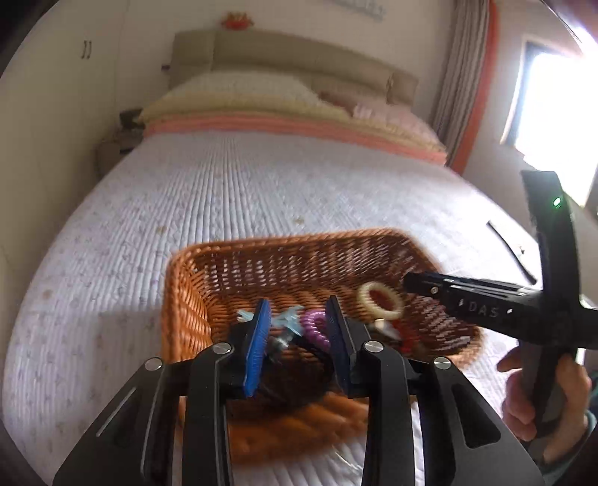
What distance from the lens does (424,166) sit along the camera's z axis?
106.2 cm

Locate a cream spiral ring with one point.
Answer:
(381,301)

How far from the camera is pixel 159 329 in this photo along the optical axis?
194mm

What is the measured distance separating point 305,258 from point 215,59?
5.005ft

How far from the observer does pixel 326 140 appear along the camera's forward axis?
981 millimetres

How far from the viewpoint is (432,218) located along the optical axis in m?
0.530

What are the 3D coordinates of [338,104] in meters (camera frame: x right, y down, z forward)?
(0.214, -0.763, 1.049)

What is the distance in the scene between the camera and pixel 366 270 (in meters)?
0.289

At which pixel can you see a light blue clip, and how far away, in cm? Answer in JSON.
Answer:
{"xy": [288, 320], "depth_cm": 18.1}

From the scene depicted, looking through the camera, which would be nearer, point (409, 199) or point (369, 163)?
point (409, 199)

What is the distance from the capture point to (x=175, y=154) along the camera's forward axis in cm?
57.3

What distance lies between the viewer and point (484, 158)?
4.574ft

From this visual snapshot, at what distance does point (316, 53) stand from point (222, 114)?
3.048ft

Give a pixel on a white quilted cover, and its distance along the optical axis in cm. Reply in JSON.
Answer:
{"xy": [262, 187], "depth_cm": 47.1}

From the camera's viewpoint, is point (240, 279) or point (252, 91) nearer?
point (240, 279)

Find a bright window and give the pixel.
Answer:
(553, 105)

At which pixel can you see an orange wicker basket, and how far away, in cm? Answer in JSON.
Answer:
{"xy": [187, 284], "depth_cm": 19.0}

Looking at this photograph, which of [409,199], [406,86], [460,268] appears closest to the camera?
[460,268]

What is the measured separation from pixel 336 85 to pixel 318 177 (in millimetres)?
1230

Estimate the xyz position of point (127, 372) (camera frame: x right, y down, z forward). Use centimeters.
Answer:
(-16.1, 11.7, 14.8)

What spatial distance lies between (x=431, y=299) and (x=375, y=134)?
108.7 centimetres

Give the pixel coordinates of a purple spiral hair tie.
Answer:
[316, 329]

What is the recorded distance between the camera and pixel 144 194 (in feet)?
1.246
